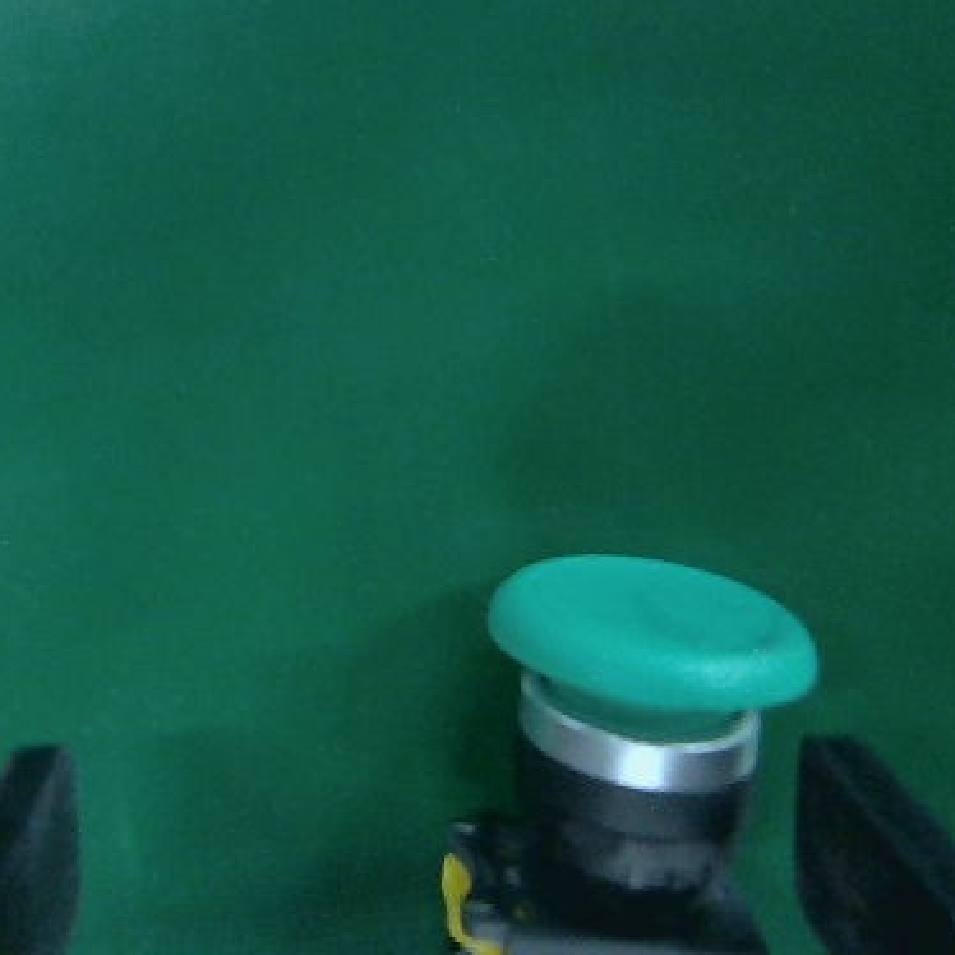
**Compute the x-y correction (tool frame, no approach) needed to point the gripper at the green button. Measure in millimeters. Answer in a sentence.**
Correction is 24 millimeters right and 26 millimeters up.

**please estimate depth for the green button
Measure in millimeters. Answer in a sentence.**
I'd say 137 millimeters.

